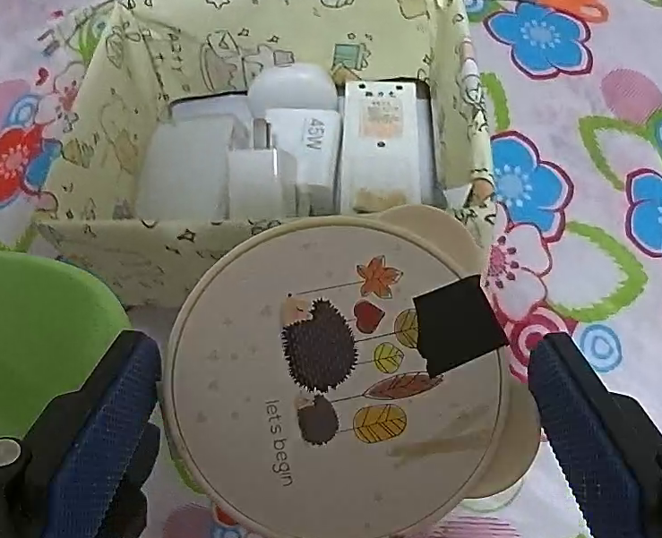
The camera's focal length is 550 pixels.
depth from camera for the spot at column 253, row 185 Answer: That's 9.6 in.
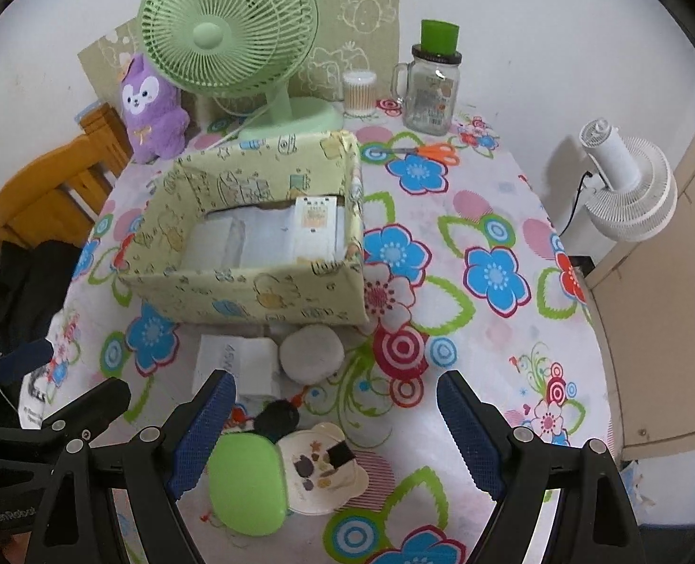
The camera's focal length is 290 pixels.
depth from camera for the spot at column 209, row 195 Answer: That's 11.7 in.
